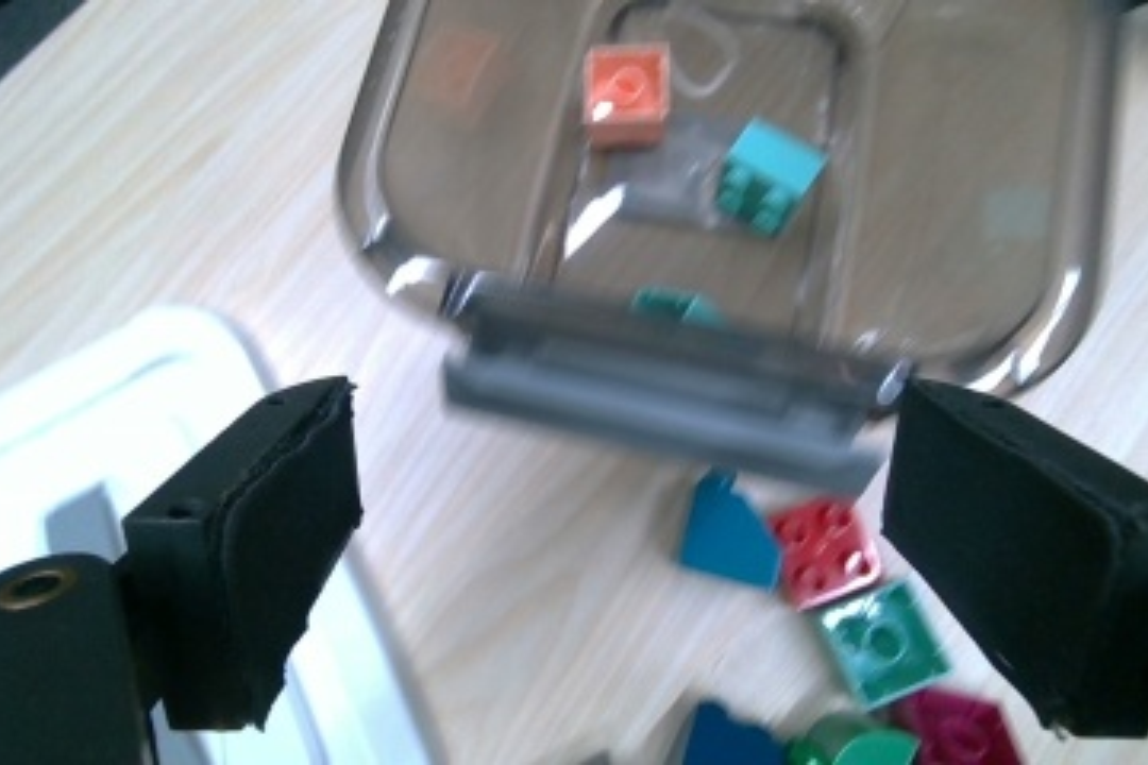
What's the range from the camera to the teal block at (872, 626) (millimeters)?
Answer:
225
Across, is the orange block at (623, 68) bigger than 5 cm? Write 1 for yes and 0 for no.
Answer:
0
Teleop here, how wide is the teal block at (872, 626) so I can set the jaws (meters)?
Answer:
0.033
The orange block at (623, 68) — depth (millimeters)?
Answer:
281
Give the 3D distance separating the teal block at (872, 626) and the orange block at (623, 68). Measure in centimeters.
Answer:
22.8
